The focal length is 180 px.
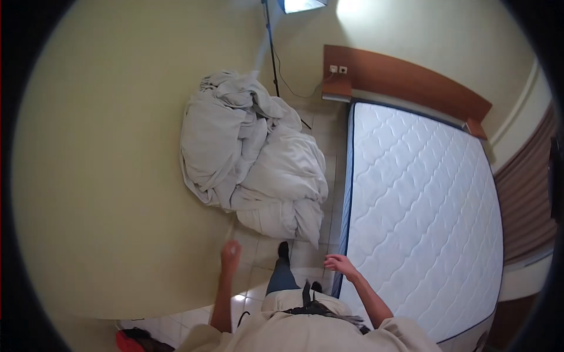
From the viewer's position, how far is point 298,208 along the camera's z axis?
1005mm

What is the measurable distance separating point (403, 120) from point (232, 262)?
183.7 cm

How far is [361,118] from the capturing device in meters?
1.409

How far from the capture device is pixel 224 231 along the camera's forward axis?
1472 mm

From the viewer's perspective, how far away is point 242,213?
1023 mm

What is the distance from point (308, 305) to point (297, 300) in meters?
0.054

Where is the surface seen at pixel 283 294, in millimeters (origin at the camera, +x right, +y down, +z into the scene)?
(-16, 418, 552)

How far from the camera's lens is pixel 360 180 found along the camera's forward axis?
117.2cm

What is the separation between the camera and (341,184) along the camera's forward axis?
178.7 centimetres

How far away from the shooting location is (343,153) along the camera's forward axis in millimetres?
2016

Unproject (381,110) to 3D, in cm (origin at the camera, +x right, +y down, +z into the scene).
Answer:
(90.7, -64.7, 149.3)

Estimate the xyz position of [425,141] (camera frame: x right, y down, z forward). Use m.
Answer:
(1.388, -0.369, 1.413)

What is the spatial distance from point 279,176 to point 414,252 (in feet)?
3.276

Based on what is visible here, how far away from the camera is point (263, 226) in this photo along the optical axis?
3.232 ft

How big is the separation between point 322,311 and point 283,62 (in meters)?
1.850

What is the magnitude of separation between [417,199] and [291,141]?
3.283 ft

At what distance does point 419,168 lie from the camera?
1209 millimetres

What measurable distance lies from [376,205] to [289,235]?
593mm

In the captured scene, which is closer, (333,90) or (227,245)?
(227,245)
